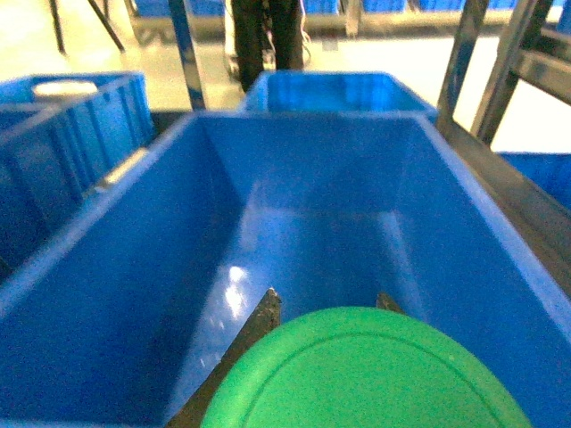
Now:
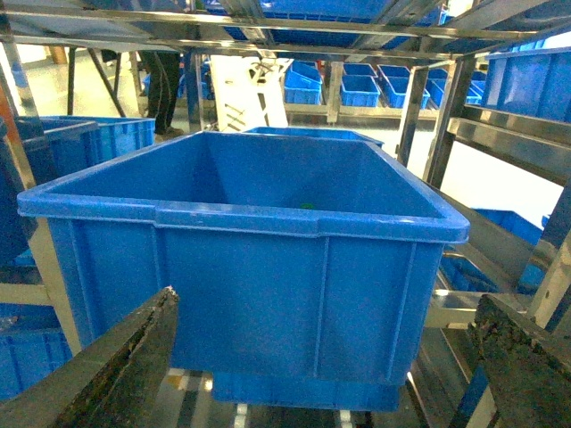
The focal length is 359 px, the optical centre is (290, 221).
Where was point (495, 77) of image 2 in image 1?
out of view
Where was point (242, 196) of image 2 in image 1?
[256, 191]
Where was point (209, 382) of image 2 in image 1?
hidden
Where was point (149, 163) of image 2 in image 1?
[124, 212]
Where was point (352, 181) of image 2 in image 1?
[396, 168]
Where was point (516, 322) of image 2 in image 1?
on the gripper
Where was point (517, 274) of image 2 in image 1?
out of view
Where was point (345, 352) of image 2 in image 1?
out of view
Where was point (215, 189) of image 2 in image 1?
[223, 184]
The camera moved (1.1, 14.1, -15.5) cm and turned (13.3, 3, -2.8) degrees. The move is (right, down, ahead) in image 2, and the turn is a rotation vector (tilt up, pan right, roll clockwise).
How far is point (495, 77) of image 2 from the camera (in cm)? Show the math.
Match in image 1: out of view, so can't triangulate
Depth by eye ≈ 105.6 cm
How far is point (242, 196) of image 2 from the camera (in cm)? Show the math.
Match in image 1: (256, 191)
Lens distortion: small
Corrected for the turn = (256, 191) rotated by (-13.3, -3, 2.8) degrees = (236, 273)
Disparity in y = 273 - 196 = 77 px
Pixels from centre = 273 - 221 = 52 px
Depth = (focal length · move down - pixels from centre · move ahead) / disparity = (359 · 14.1 - 52 · (-15.5)) / 77 = (5061.9 - (-806)) / 77 = 5867.9 / 77 = 76.2 cm
